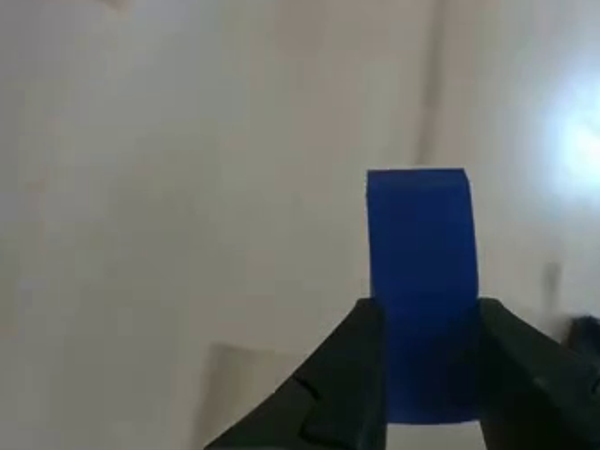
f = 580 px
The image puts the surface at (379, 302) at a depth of 10 cm.
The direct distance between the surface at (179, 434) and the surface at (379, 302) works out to 8 cm.
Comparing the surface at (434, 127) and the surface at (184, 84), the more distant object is the surface at (434, 127).
